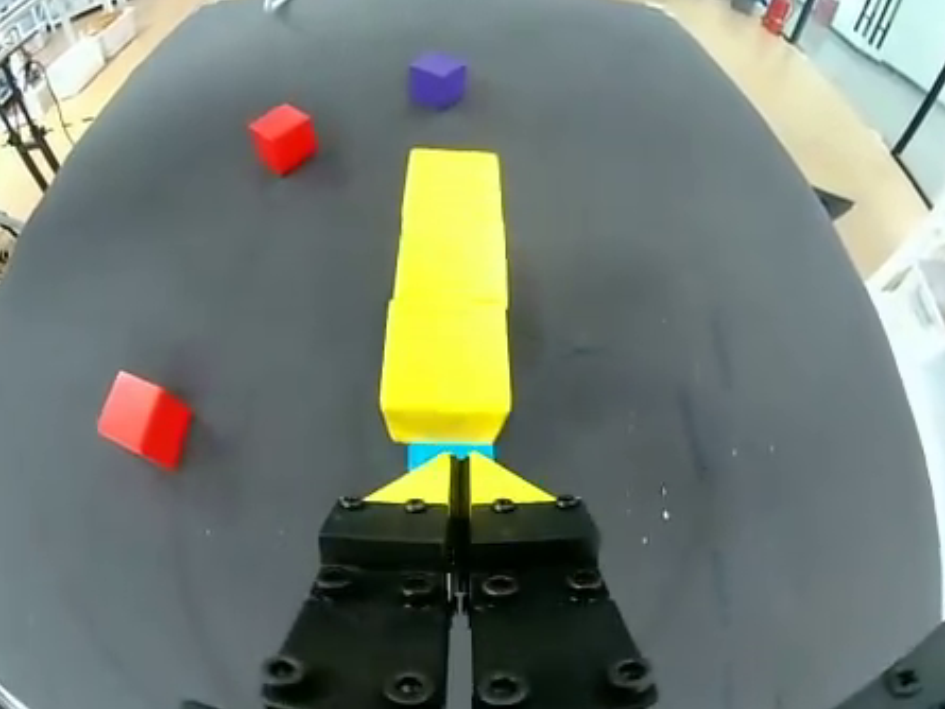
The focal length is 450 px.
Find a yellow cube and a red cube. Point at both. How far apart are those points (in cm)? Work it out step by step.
Yellow cube: pixel (447, 351), depth ~ 10.2 cm
Red cube: pixel (285, 134), depth ~ 24.3 cm
Gap in the image plane ~ 15.6 cm
Depth gap = 24.3 - 10.2 = 14.1 cm
Total distance = sqrt(gap in the image plane**2 + depth gap**2) = sqrt(15.6**2 + 14.1**2) = 21.0 cm
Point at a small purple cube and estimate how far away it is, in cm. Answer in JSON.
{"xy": [436, 75], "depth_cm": 28.9}
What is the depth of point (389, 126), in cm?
29.1
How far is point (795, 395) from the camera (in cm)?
19.7
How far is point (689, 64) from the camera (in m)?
0.400
